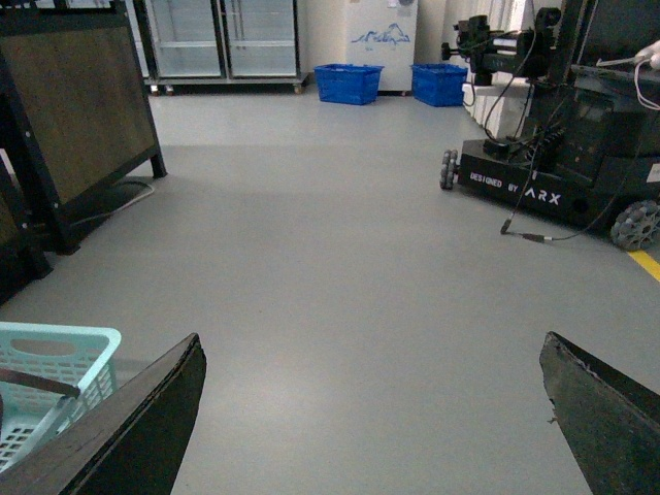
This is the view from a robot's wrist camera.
the spot at pixel 567,177 depth ... 130 cm.
the spot at pixel 91,450 depth ... 6 cm.
the spot at pixel 68,253 depth ... 128 cm.
the spot at pixel 638,404 depth ... 7 cm.
the spot at pixel 161,427 depth ... 8 cm.
the spot at pixel 67,439 depth ... 6 cm.
the spot at pixel 151,390 distance to camera ... 8 cm.
